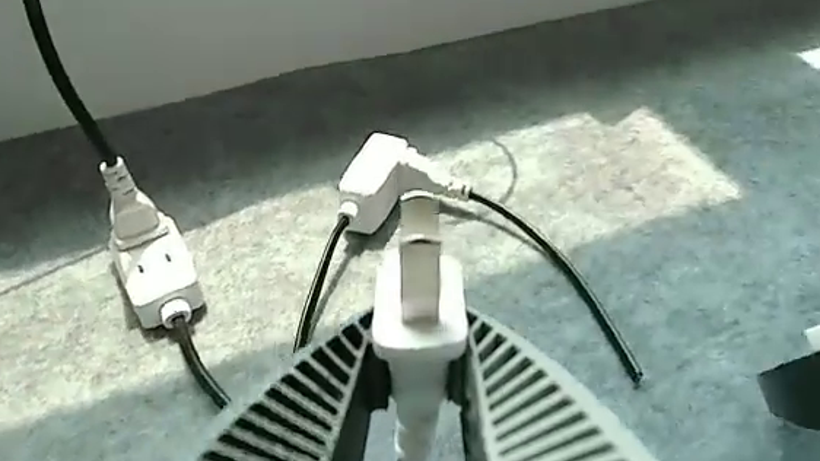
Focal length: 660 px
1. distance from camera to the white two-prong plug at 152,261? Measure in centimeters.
From the lens, the white two-prong plug at 152,261 is about 29.2 cm away.
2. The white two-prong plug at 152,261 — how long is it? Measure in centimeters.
The estimate for the length of the white two-prong plug at 152,261 is 7.0 cm.
